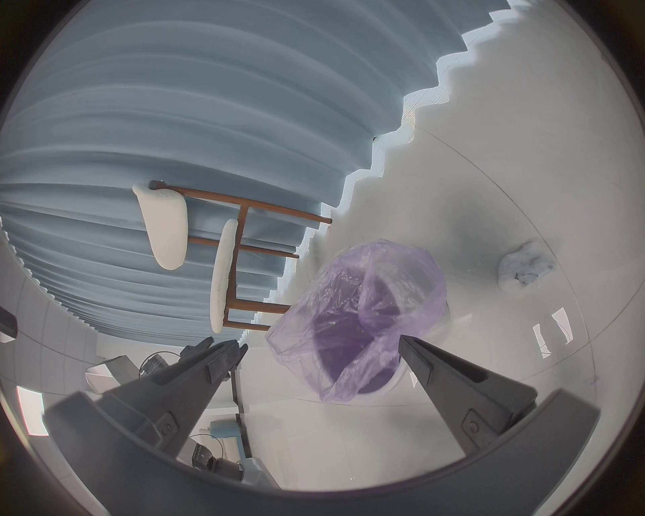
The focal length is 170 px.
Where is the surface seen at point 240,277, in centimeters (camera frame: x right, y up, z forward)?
(-50.9, -11.8, 102.9)

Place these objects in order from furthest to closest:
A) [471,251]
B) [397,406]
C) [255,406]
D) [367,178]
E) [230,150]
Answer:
[255,406]
[367,178]
[230,150]
[397,406]
[471,251]

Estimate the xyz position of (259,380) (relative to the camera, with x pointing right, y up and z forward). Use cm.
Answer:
(-66.6, -130.3, 156.3)

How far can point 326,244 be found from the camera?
0.79m

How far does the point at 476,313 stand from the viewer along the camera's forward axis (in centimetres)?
28.2

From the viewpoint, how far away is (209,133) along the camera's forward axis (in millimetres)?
390

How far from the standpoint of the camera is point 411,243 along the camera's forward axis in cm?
44.4

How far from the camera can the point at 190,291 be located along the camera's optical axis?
109.2cm

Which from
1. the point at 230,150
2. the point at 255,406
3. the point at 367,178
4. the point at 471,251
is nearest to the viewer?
the point at 471,251

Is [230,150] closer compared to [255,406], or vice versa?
[230,150]

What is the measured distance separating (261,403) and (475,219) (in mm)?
2202

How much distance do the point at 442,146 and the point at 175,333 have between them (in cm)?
294.0

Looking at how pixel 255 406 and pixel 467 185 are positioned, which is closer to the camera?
pixel 467 185

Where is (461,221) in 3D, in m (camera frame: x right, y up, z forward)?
(0.328, 0.086, 0.335)

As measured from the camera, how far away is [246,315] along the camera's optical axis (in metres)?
1.57

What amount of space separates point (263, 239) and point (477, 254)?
85.6 centimetres

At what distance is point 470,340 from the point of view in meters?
0.28

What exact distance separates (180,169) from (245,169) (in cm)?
22.9

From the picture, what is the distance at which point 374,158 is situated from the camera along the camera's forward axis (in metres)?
0.59

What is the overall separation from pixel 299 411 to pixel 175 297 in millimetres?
1209

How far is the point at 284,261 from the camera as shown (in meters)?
1.09

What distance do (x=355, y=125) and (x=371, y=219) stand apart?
32.6cm

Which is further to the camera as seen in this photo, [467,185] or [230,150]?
[230,150]
